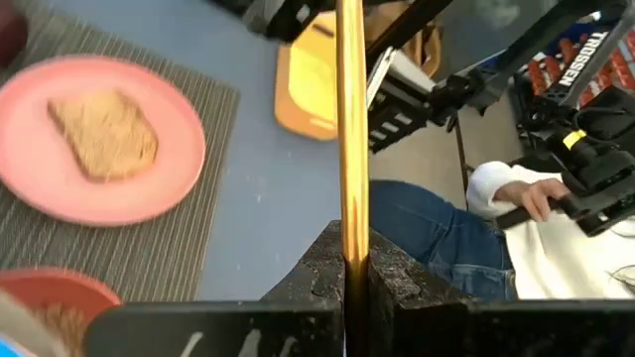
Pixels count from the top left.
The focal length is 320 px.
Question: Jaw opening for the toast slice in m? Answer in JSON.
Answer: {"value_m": 0.083}

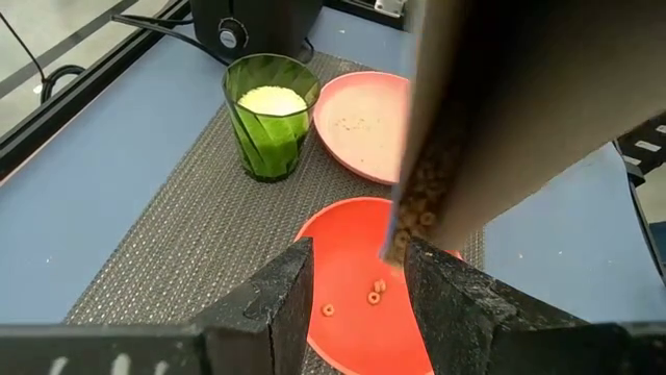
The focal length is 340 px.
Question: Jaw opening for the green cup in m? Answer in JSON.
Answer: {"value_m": 0.075}

